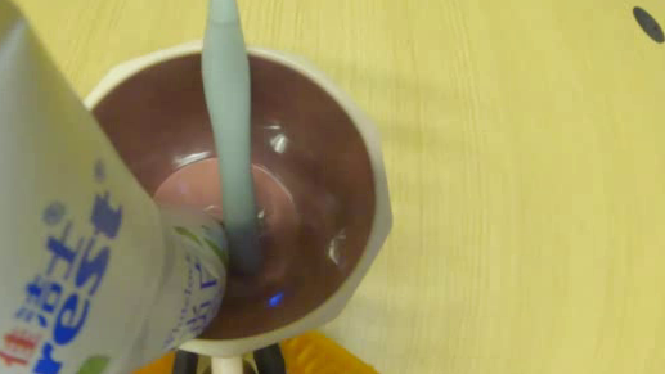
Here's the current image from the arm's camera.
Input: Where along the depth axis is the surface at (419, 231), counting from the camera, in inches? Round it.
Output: 8
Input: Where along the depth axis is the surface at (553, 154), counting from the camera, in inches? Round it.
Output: 9
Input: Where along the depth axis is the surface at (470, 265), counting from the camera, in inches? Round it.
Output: 8
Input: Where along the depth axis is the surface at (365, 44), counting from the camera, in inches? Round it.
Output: 9
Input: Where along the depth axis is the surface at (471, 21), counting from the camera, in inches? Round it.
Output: 10
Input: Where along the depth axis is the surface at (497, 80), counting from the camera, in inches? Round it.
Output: 10
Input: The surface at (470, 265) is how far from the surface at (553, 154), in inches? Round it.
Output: 4
